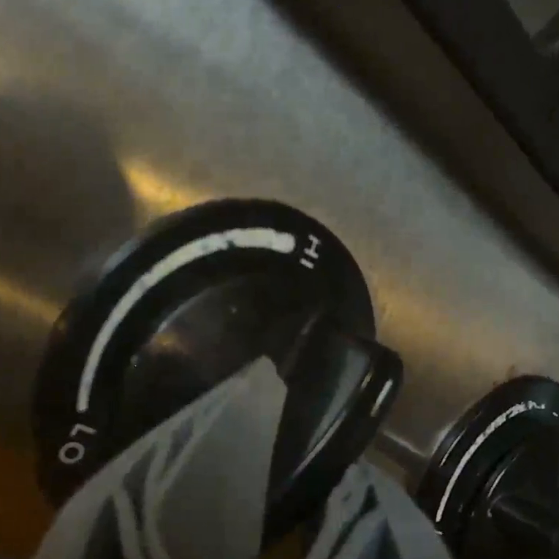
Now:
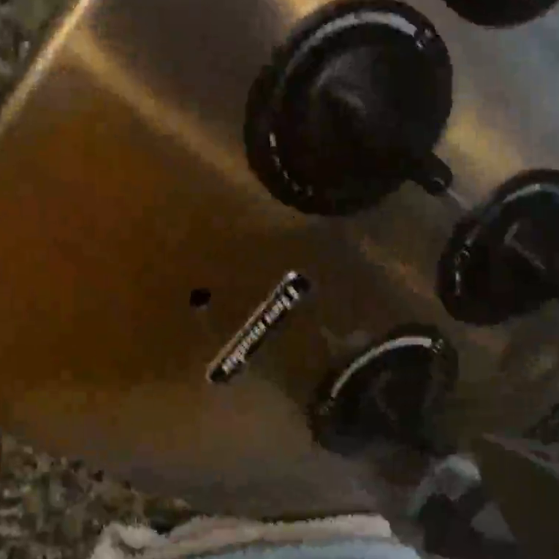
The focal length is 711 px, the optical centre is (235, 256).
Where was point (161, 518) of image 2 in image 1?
out of view
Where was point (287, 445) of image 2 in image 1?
out of view
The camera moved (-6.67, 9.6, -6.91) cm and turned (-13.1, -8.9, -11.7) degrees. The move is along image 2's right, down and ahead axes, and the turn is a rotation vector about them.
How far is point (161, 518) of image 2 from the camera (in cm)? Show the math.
In image 1: out of view, so can't triangulate
Depth by eye ≈ 29.9 cm
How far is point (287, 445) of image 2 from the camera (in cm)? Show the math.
In image 1: out of view, so can't triangulate
Depth by eye ≈ 29.0 cm
